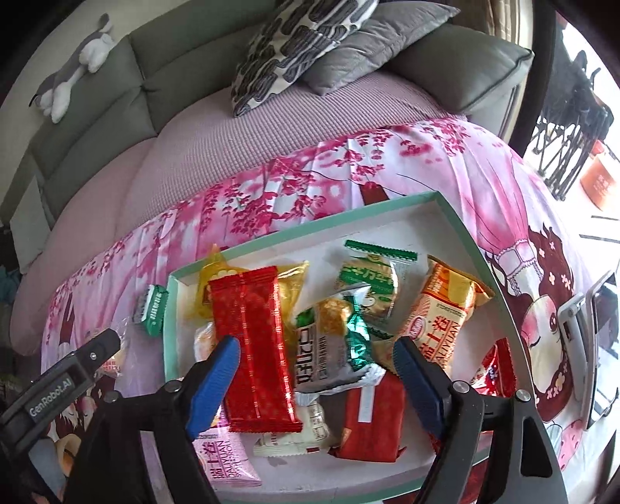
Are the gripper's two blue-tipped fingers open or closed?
The gripper is open, with its fingers spread apart.
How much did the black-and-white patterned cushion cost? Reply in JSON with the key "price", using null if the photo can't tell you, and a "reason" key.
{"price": null, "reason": "The photo does not show what the cushion cost."}
Estimate how far the spot at column 175, row 213 lies from the shallow mint-rimmed white tray seen at column 391, row 221 in the physical scene. Roughly is fine.
A straight line from the shallow mint-rimmed white tray seen at column 391, row 221 to the spot at column 175, row 213 would be 12 in long.
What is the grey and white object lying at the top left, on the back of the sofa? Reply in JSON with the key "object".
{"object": "plush toy"}
At what distance from the camera does the spot at column 483, row 120 appear? Roughly is fine.
Measured from the camera, the spot at column 483, row 120 is 14 in away.
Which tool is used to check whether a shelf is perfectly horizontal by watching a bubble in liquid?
A spirit level is used for that.
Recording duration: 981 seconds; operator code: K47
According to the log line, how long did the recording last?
The recording lasted 981 seconds.
